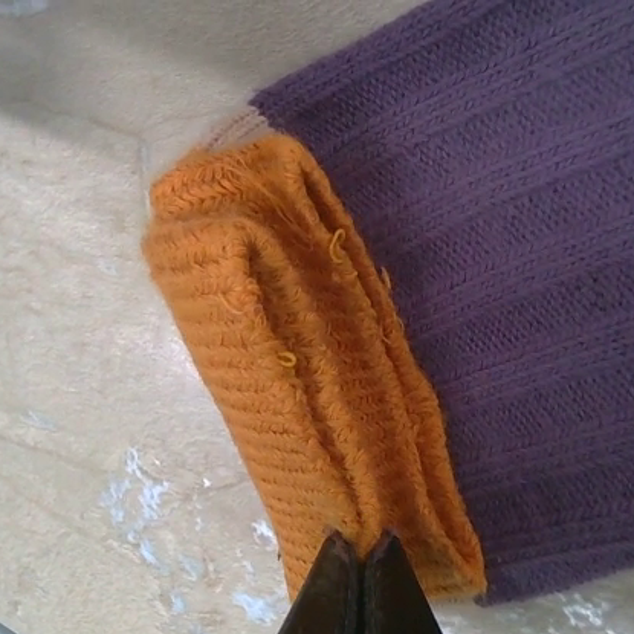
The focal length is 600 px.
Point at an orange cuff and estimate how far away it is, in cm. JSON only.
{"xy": [271, 283], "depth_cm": 8.2}
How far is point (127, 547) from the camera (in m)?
0.135
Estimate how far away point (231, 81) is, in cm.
10.7
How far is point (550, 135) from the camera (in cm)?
8.4
